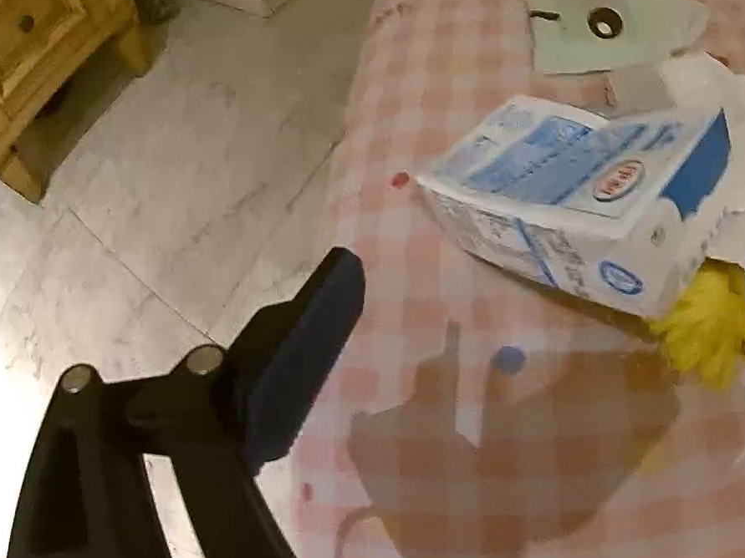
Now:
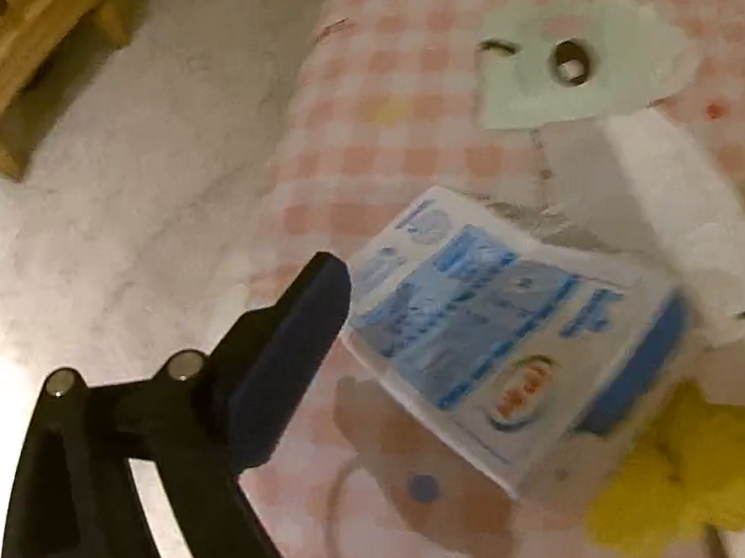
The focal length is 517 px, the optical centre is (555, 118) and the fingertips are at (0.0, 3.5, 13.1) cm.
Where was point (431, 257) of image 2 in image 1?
[521, 138]
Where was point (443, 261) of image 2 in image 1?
[531, 139]
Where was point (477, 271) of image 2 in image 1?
[560, 140]
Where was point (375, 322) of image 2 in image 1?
[480, 180]
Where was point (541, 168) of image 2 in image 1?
[589, 99]
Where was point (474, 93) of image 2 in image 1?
[528, 48]
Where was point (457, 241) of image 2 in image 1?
[542, 126]
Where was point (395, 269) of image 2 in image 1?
[491, 148]
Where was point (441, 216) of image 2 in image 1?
[525, 114]
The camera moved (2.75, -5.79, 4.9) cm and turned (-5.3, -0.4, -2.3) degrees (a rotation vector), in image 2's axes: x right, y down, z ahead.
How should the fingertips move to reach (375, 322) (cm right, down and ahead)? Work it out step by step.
Match in image 1: (480, 180)
Lens distortion: too large to triangulate
Estimated depth ≈ 13.6 cm
Right of the camera ≈ -5.3 cm
Down from the camera ≈ 6.0 cm
Offset = (right, down, depth) - fingertips = (-5.3, 6.0, 13.6) - (0.0, 3.5, 13.1) = (-5.3, 2.5, 0.5) cm
Between the fingers? no
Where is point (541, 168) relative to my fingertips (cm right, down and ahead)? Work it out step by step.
Match in image 1: (589, 99)
Lens distortion: small
With the camera's turn undone = (589, 99) rotated by (5.3, 0.4, 2.3) degrees = (595, 52)
Disparity in y = 52 - 168 = -116 px
Pixels from centre = 52 - 118 = -66 px
Depth = (focal length · move down - pixels from centre · move ahead) / disparity = (517 · (-5.79) - (-66) · 4.9) / (-116) = (-2993.43 - (-323.4)) / (-116) = -2670.03 / (-116) = 23.0 cm
Right of the camera = (x - centre x) · depth / focal length = (541 - 555) · 23.0 / 517 = -0.6 cm
Down from the camera = (y - centre y) · depth / focal length = (168 - 118) · 23.0 / 517 = 2.2 cm
Offset = (right, down, depth) - fingertips = (-0.6, 2.2, 23.0) - (0.0, 3.5, 13.1) = (-0.6, -1.3, 9.9) cm
Between the fingers? no
